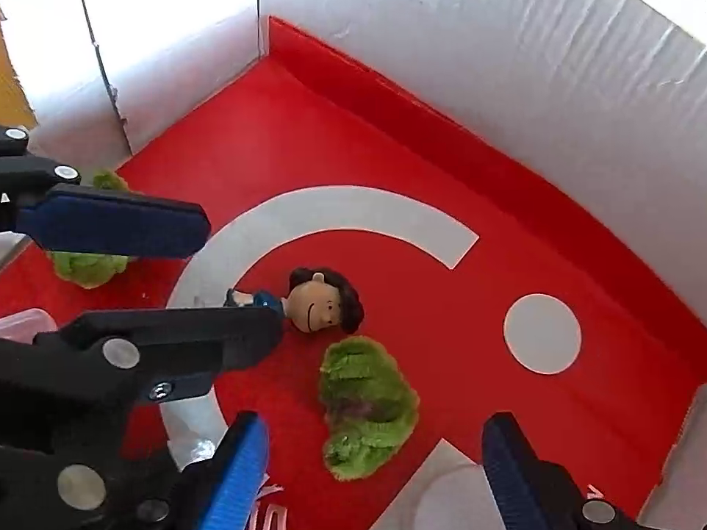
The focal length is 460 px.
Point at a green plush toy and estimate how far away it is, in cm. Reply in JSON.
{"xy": [369, 402], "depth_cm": 14.0}
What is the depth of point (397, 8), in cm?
15.0
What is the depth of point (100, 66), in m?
0.157
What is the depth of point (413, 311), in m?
0.166
